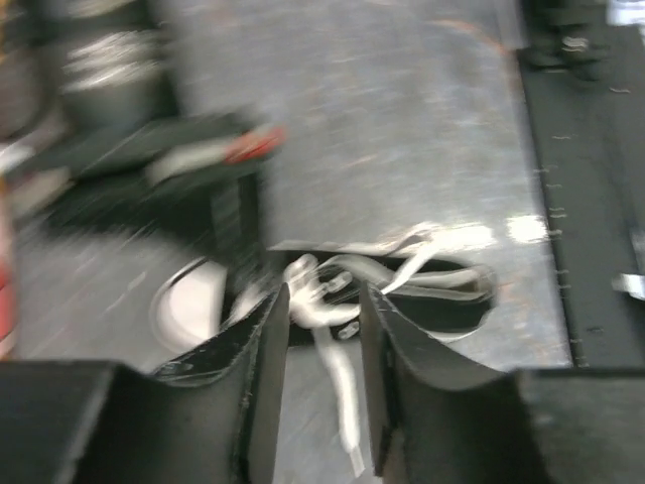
Any idea how far the shoe at pixel (443, 291) is from the surface at (453, 275), in inches? Leave out the unit. 0.5
How far back from the surface at (381, 380) is the surface at (172, 111) along the optical axis, in inches? Leave out the unit. 2.8
At what distance from the camera does the shoe at pixel (443, 291) appear, in inches? Leave out the unit. 10.4
distance camera the surface at (534, 96)
Measure in inches. Leave out the unit. 13.5
